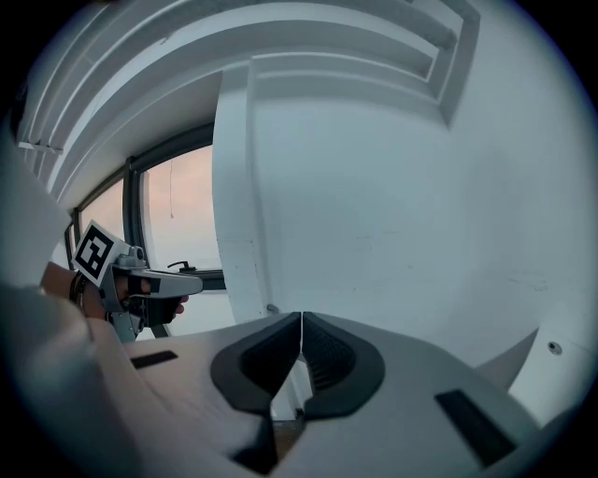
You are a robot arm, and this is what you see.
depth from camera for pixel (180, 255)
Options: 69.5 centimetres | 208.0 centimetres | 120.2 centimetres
69.5 centimetres
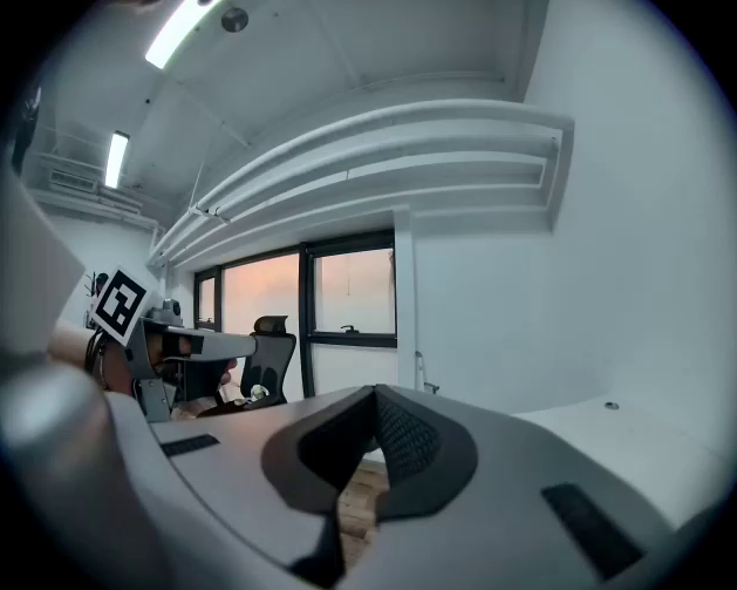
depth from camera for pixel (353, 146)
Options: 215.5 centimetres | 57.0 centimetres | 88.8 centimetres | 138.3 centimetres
88.8 centimetres
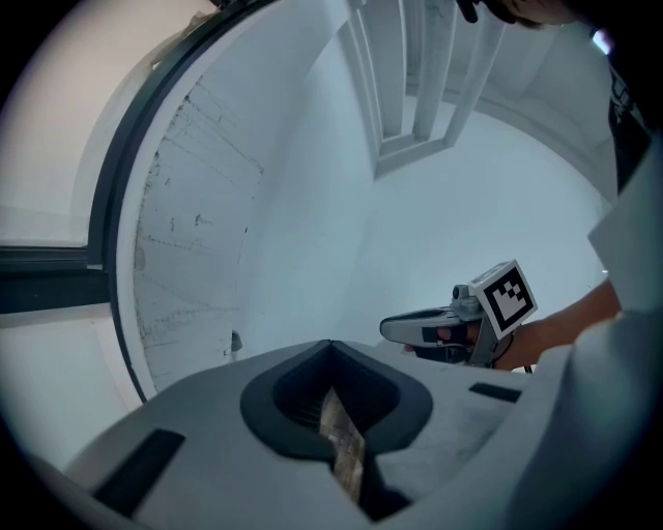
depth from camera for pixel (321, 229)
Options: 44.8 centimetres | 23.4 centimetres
44.8 centimetres
